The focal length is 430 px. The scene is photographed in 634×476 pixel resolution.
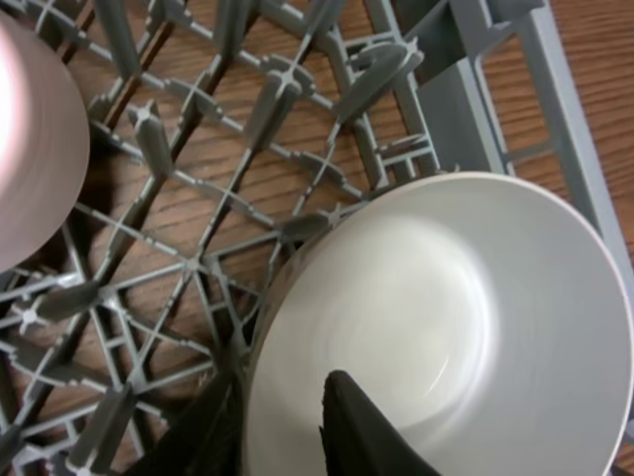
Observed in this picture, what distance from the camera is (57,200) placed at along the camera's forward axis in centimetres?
15.5

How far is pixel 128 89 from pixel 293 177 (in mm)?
99

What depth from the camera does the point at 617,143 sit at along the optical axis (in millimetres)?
313

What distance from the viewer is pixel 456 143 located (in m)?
0.230

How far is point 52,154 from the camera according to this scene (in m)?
0.143

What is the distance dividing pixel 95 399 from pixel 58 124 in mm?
132

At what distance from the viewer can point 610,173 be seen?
1.016 feet

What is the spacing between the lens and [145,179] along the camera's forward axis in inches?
8.65

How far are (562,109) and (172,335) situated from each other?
196mm

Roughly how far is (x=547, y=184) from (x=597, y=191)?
11.5 cm

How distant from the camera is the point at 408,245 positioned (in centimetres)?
12.4

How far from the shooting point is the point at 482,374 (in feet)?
0.435

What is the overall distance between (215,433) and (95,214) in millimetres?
157

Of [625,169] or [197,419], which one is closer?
[197,419]

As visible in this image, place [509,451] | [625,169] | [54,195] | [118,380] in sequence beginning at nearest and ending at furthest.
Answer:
1. [509,451]
2. [54,195]
3. [118,380]
4. [625,169]

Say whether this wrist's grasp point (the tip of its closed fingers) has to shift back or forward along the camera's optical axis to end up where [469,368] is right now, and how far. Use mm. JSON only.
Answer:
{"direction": "forward", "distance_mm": 39}

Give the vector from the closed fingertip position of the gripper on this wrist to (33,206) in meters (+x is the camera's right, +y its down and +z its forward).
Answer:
(-0.092, -0.045, 0.048)

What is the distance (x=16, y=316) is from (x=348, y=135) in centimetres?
19.6

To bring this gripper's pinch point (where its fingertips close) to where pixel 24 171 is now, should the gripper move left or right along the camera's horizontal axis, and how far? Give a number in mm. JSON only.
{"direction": "left", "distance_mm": 87}

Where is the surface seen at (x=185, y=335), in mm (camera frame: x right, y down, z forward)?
(-67, 49, 213)

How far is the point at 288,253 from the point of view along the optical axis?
22.7 centimetres

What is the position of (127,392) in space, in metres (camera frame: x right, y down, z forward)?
(-0.087, 0.070, 0.189)

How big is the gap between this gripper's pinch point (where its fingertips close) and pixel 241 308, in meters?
0.127

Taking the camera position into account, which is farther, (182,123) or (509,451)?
(182,123)

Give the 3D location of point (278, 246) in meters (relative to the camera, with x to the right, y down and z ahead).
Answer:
(-0.021, 0.004, 0.225)

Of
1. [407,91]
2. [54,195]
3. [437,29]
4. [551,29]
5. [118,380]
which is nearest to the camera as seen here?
[54,195]

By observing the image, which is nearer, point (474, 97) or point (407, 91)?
point (474, 97)
